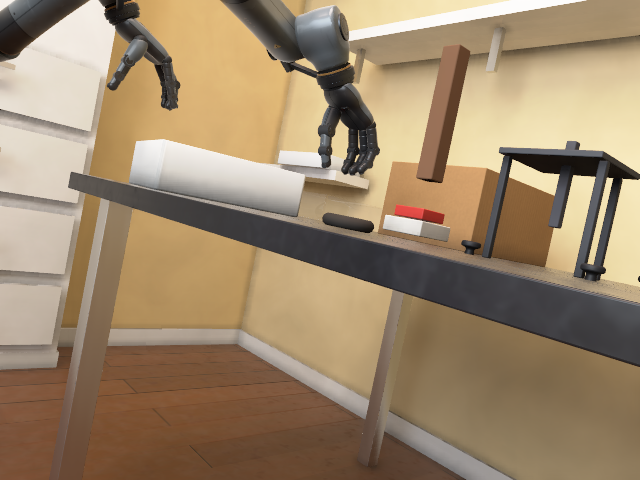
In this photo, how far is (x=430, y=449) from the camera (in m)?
1.881

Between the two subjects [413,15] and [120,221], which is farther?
[413,15]

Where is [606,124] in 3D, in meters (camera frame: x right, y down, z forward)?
(0.871, -0.351, 1.585)

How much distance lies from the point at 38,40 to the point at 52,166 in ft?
1.408

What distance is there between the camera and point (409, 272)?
413 millimetres

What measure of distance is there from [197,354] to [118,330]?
15.07 inches

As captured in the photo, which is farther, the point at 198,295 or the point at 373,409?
the point at 198,295

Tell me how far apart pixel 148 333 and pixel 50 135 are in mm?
1049

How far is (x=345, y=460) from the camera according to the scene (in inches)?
67.85

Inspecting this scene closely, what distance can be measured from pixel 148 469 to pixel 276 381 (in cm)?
97.8

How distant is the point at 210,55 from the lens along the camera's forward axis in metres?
2.487

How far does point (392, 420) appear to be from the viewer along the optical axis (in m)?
2.021

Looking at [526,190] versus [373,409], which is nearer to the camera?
[526,190]

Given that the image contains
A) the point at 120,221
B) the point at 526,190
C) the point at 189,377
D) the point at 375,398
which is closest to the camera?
the point at 120,221

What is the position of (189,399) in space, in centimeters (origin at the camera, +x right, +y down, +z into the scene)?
(-49.1, 60.1, 196.3)

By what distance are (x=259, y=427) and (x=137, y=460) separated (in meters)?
0.485

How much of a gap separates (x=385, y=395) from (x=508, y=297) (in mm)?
1435

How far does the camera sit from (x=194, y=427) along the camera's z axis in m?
1.739

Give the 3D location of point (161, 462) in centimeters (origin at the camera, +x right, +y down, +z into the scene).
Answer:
(-44.9, 63.1, 147.8)

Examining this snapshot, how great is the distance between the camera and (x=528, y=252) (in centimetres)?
125.6

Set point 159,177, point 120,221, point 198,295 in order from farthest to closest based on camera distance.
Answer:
point 198,295 → point 120,221 → point 159,177

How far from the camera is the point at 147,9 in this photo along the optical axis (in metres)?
2.263

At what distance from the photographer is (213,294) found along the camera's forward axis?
271.8 cm
